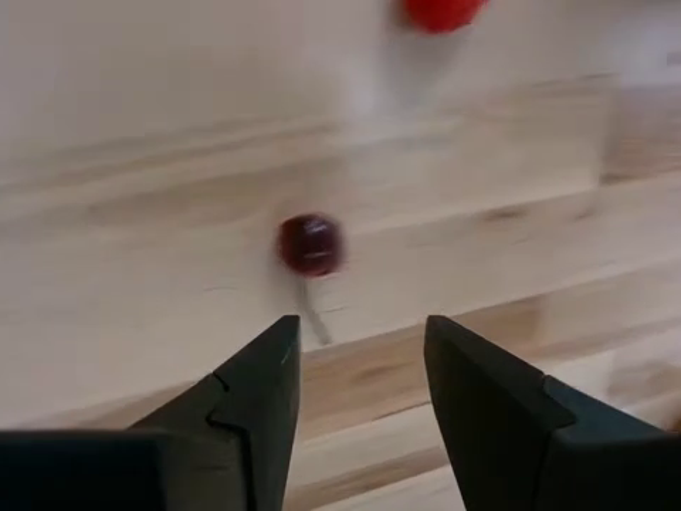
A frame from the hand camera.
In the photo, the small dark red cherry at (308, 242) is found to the left of the gripper.
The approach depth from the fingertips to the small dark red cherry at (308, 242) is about 1.5 inches.
